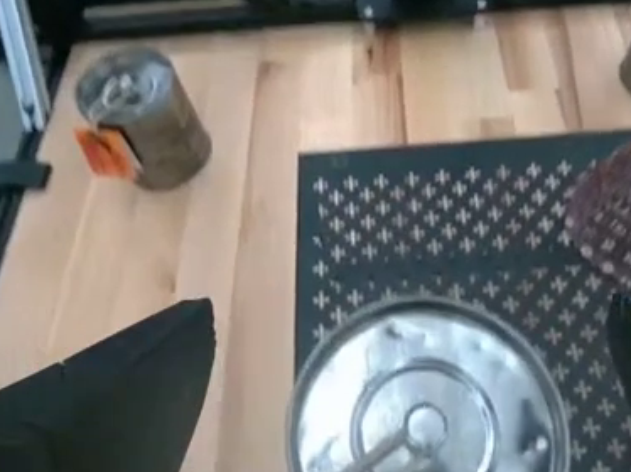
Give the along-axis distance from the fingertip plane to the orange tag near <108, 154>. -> I'd say 30.9 cm.
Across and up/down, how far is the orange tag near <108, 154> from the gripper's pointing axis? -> The gripper should go 20.5 cm to the left and 4.1 cm down.
